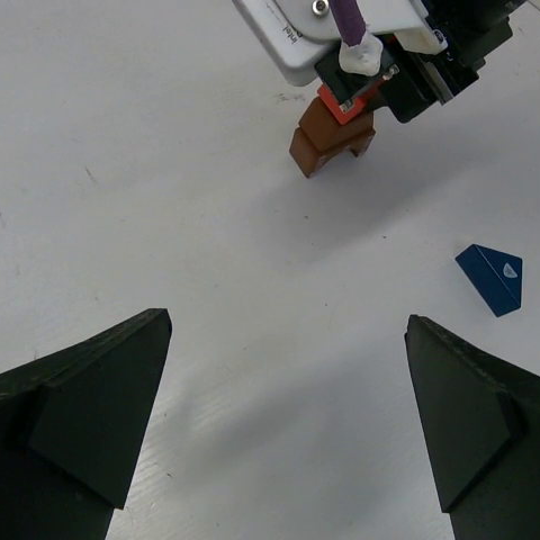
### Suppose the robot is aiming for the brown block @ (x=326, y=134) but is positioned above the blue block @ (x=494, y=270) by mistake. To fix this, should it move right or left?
left

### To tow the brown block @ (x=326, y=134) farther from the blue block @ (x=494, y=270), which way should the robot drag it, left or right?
left

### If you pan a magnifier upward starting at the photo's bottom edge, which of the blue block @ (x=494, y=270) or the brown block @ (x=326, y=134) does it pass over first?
the blue block

